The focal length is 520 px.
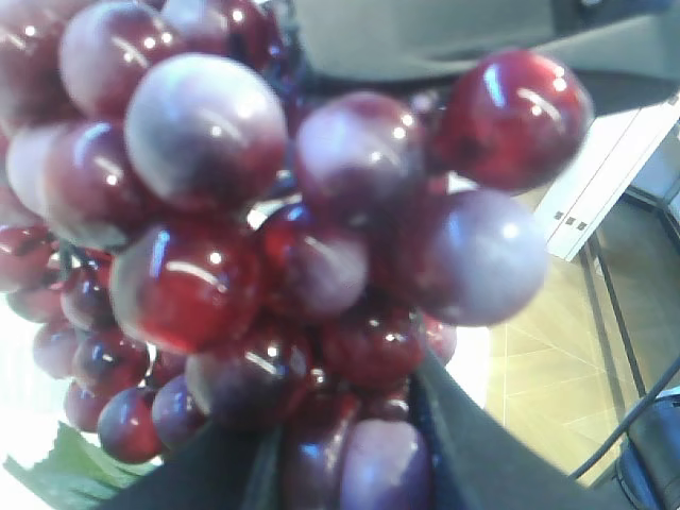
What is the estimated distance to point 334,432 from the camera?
0.082 metres

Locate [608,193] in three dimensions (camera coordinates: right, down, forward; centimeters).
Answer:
(131.9, -21.9, 259.9)

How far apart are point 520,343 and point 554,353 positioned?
146mm

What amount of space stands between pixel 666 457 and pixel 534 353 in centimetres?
169.2

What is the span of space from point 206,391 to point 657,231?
3.976 meters

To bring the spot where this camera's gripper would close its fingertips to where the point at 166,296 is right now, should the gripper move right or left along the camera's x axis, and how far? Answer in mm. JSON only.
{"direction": "left", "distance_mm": 26}

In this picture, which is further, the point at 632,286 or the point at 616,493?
the point at 632,286

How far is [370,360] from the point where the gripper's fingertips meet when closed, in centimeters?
3.7

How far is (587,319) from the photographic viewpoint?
232.1 cm

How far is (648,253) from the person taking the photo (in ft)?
10.125

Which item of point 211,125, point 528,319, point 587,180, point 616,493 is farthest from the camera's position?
point 587,180

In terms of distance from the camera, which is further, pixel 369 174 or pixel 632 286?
pixel 632 286

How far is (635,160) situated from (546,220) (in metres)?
0.500

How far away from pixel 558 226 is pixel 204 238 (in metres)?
2.866

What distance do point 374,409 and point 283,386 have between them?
0.065 ft

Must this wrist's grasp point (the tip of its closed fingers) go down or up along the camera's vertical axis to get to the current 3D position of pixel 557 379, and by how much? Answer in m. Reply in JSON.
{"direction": "down", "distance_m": 0.474}

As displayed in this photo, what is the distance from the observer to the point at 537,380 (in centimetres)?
184.2

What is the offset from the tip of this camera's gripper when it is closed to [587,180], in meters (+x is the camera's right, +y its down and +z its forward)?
(1.205, -0.317, 2.462)

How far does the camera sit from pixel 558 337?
2119mm

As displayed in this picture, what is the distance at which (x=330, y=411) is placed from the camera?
8.5 centimetres

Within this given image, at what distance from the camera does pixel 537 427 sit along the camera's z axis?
64.98 inches

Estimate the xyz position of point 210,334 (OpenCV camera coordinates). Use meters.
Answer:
(-0.018, 0.014, 0.074)

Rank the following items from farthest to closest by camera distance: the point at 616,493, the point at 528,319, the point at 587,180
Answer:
the point at 587,180 > the point at 528,319 > the point at 616,493

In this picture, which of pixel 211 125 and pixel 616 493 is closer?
pixel 211 125

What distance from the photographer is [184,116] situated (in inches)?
2.58

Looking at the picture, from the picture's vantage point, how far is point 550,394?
5.916 feet

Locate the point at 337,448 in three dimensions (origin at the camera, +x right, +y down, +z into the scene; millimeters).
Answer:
(-1, 32, 81)
